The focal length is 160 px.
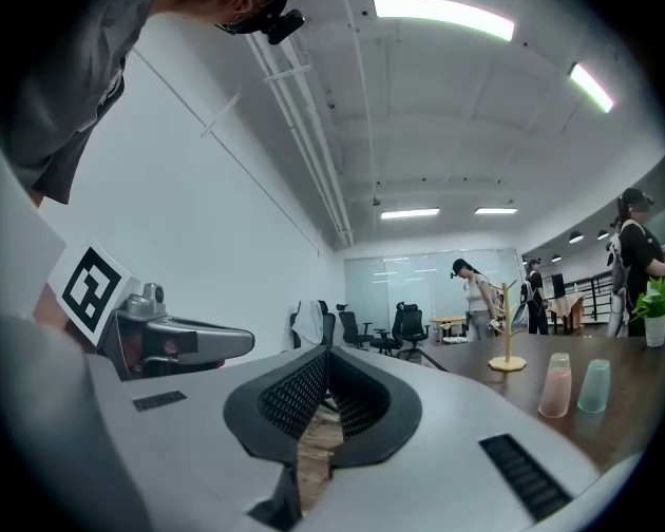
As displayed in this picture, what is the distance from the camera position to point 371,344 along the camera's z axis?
272.7 centimetres

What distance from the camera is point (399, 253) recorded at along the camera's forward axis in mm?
4030

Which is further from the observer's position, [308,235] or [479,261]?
[479,261]

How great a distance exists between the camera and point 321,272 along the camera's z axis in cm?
315.3

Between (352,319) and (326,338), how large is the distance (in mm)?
2045

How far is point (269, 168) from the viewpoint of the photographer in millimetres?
1594

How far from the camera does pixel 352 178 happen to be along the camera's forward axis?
3.323 meters

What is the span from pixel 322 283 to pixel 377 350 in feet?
6.647

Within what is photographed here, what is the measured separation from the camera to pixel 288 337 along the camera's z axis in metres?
1.736

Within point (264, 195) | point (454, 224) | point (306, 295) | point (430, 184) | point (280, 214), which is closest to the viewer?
point (264, 195)

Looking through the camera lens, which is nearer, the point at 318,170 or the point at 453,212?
the point at 318,170

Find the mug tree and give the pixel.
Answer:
[509,334]

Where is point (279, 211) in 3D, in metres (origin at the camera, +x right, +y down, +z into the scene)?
(-0.631, -0.646, 1.789)

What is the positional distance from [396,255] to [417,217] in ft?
4.213

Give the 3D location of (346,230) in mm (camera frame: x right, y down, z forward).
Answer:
(314, -781, 3469)

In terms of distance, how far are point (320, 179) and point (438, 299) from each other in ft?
12.331

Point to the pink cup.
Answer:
(552, 385)

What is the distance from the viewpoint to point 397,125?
203.2 centimetres

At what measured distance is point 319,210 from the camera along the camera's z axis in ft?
10.996

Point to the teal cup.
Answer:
(593, 385)
